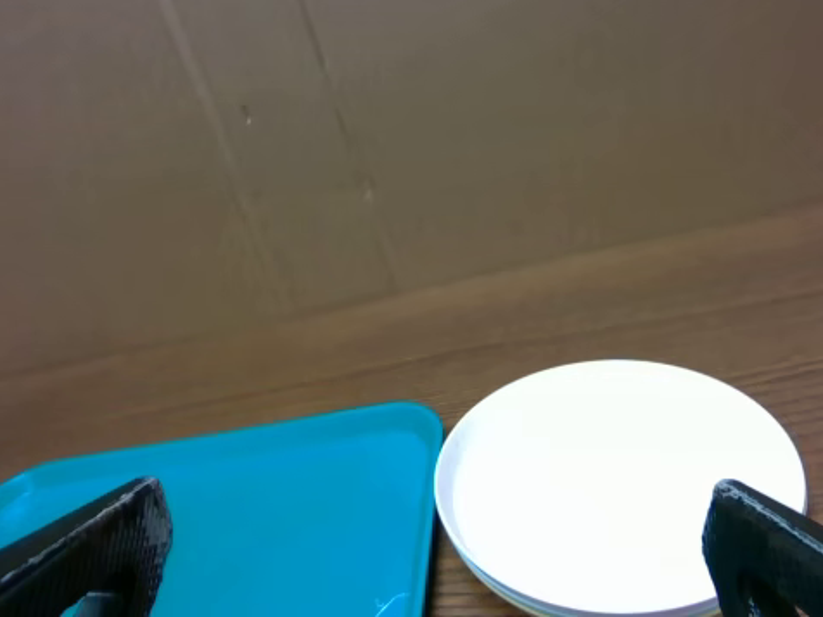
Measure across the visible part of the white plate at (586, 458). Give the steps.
True size: about 18.3 cm
Edge pixels: (436, 483), (804, 492)
Size in pixels = sqrt((804 - 436)^2 + (492 - 483)^2) = 368 px
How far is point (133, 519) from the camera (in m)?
0.09
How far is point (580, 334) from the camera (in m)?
0.47
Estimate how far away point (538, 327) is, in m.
0.51
